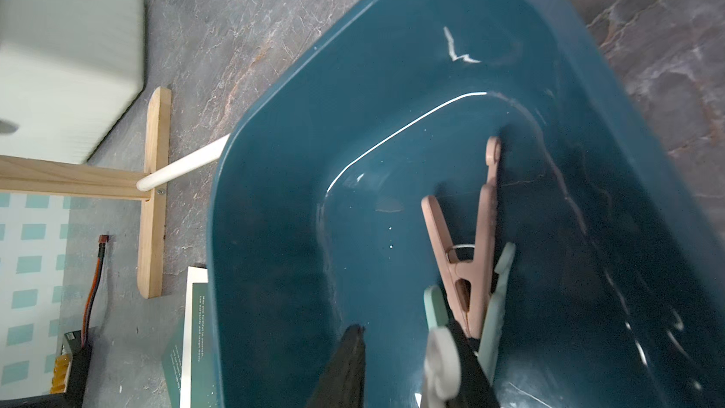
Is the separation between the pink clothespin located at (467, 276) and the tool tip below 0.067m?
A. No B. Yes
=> B
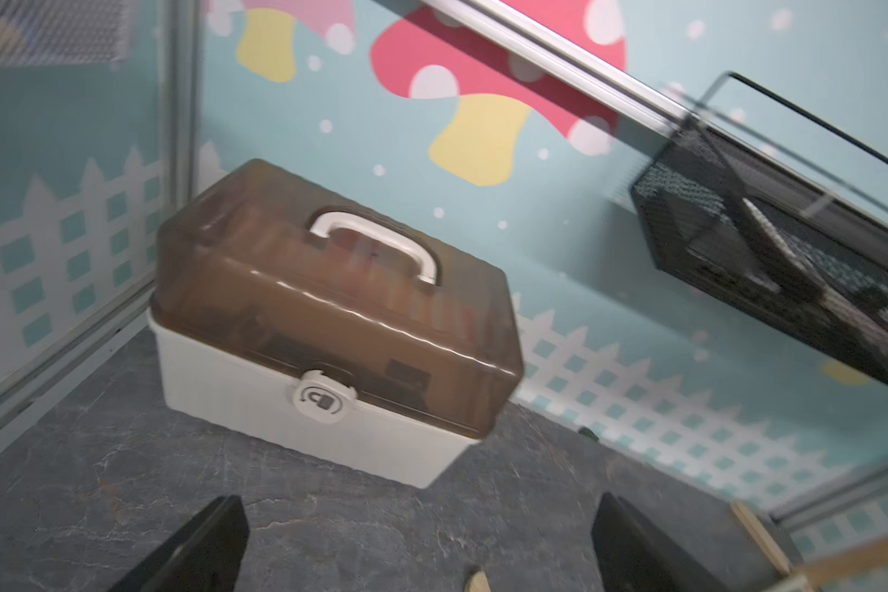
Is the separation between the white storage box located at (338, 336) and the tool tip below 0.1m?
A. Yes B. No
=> B
